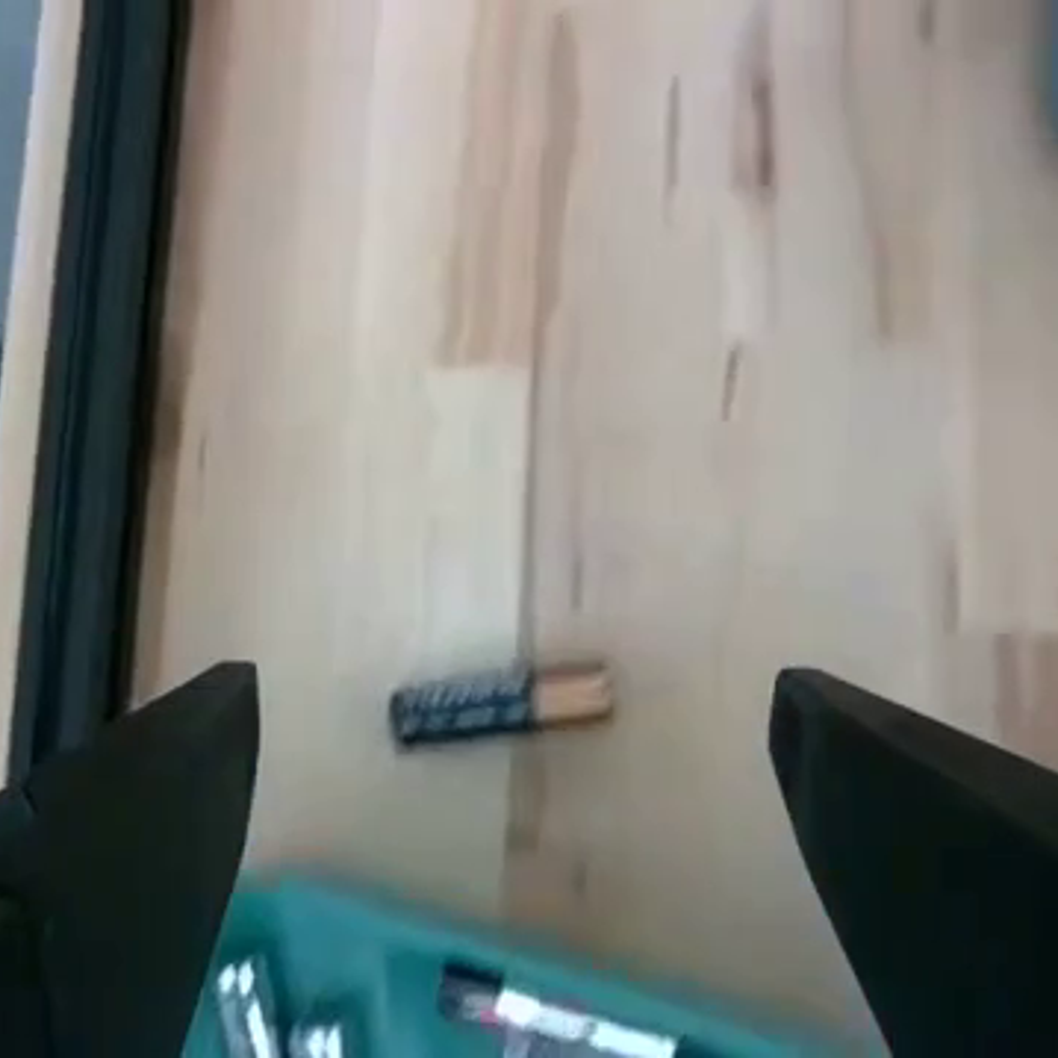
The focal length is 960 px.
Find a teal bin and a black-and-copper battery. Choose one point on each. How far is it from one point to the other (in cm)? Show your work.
Teal bin: pixel (358, 956), depth ≈ 21.2 cm
Black-and-copper battery: pixel (523, 699), depth ≈ 20.8 cm
Difference in the image plane ≈ 6.8 cm
Depth difference = 21.2 - 20.8 = 0.4 cm
Total distance = √(difference in the image plane² + depth difference²) = √(6.8² + 0.4²) = 6.8 cm
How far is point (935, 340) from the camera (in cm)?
20.8
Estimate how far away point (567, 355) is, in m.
0.224
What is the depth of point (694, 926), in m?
0.205
